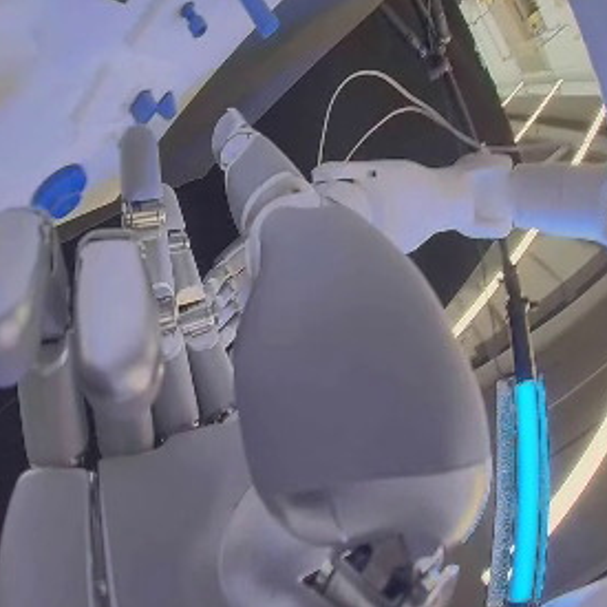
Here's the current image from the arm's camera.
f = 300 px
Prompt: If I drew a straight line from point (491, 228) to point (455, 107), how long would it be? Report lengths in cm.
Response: 31.3 cm

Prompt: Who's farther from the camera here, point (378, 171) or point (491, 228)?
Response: point (491, 228)

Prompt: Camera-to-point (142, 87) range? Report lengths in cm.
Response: 19.6 cm

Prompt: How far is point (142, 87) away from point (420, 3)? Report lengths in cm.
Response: 70.6 cm

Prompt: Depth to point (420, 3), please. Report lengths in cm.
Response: 54.9 cm

